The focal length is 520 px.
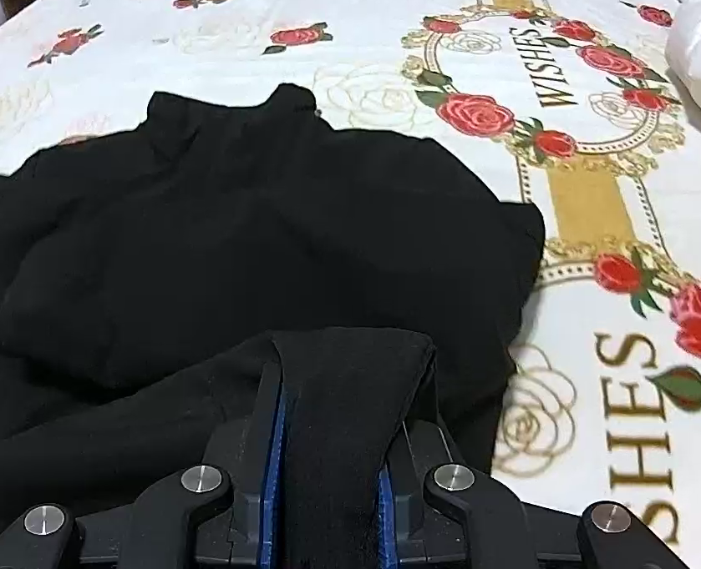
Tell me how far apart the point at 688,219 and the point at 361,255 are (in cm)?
37.9

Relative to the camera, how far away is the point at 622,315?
1.291 feet

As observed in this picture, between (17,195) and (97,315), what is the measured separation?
21.6 cm

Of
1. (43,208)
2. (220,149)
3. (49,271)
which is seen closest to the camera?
(49,271)

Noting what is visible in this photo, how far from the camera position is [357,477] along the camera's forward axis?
9.5 cm

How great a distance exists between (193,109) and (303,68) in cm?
21.2

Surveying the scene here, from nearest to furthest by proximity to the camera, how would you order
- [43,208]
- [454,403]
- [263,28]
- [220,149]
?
[454,403]
[43,208]
[220,149]
[263,28]

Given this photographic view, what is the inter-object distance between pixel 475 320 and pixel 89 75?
780 mm

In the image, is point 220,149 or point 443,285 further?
point 220,149

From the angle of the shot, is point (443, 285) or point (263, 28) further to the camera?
point (263, 28)

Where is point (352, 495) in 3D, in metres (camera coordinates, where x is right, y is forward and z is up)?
(0.001, 0.094, -0.041)

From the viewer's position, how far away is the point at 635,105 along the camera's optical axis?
0.59m

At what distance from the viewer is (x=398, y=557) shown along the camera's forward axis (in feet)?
0.22

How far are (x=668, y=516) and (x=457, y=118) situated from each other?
18.69 inches

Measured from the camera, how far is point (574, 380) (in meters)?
0.36

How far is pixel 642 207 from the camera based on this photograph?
0.47 metres

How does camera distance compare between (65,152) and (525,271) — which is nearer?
(525,271)

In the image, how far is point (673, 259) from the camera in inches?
16.74

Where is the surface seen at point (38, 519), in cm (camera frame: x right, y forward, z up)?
(-4.9, 6.5, -3.9)

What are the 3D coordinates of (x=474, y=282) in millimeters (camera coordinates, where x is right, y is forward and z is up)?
(79, 320, 1)

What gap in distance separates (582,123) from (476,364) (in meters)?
0.41

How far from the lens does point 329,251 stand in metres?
0.33

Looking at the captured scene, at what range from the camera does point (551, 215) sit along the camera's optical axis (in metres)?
0.47
